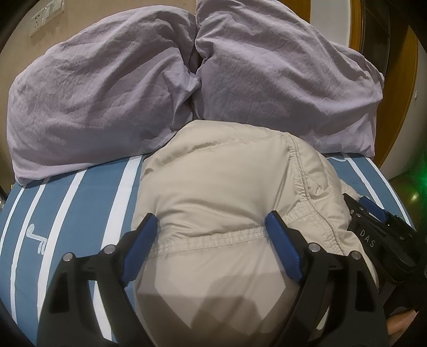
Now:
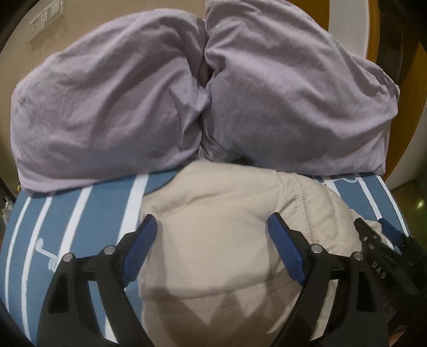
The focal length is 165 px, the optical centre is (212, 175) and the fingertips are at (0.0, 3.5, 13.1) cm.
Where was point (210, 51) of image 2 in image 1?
[200, 39]
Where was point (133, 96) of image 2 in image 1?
[129, 79]
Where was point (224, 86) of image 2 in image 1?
[213, 68]
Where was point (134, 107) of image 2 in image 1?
[130, 89]
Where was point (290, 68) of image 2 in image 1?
[272, 52]
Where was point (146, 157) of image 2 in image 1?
[139, 138]
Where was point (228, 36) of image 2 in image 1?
[216, 27]
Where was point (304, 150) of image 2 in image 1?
[290, 125]
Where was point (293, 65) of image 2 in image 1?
[275, 50]
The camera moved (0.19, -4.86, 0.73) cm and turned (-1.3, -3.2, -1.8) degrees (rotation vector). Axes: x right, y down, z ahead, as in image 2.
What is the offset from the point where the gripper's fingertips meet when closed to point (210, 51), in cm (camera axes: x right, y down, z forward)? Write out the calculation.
Same point in image 1: (200, 39)
Lens distortion: too large to triangulate
Depth by eye ≈ 20.5 cm
Right of the camera ≈ -0.3 cm
Down from the camera ≈ -19.6 cm
Offset = (right, down, depth) − fingertips = (-0.3, -19.6, 20.5) − (0.0, 3.5, 13.1) = (-0.3, -23.1, 7.4) cm
Between the fingers? no
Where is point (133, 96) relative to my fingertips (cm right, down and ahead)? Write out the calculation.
Same point in image 1: (129, 79)
Lens distortion: too large to triangulate
Depth by eye ≈ 21.8 cm
Right of the camera ≈ -12.6 cm
Down from the camera ≈ -12.6 cm
Offset = (right, down, depth) − fingertips = (-12.6, -12.6, 21.8) − (0.0, 3.5, 13.1) = (-12.6, -16.1, 8.7) cm
Between the fingers? no
